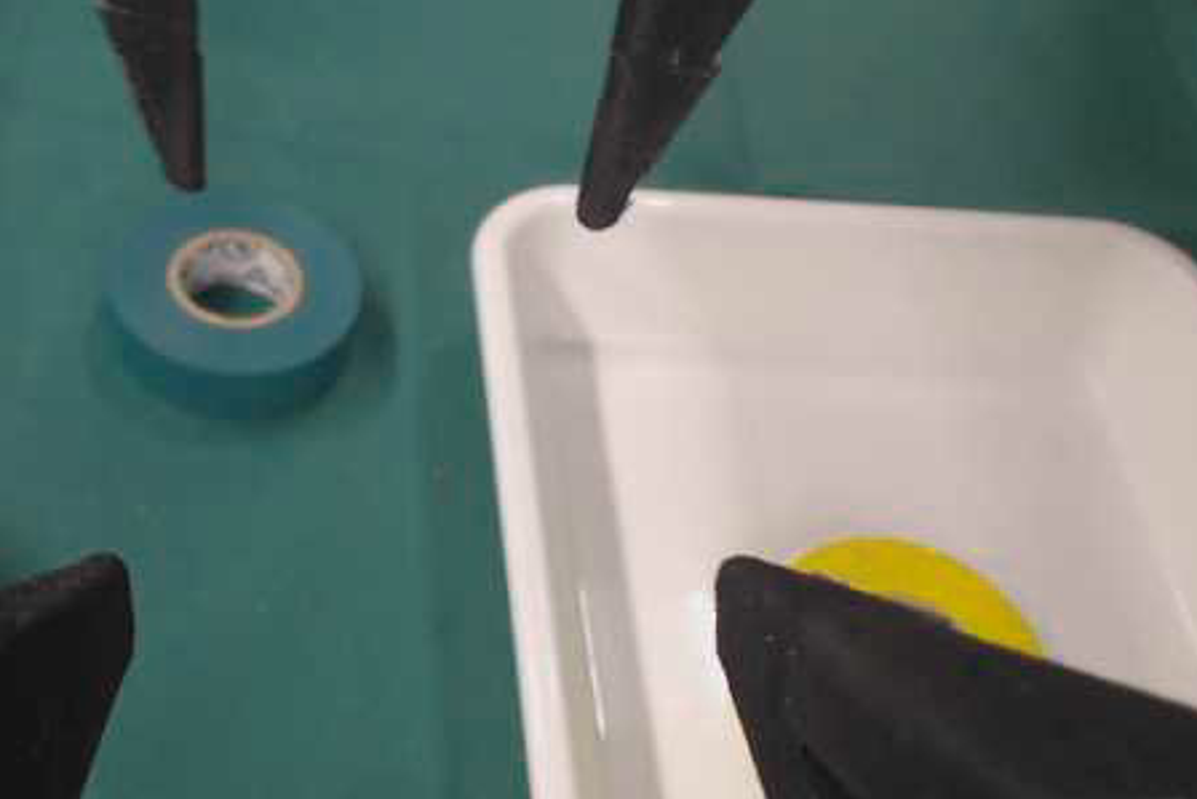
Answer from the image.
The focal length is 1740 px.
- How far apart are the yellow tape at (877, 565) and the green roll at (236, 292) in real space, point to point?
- 7.5 inches
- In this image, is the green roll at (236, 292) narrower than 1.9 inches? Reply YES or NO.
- NO
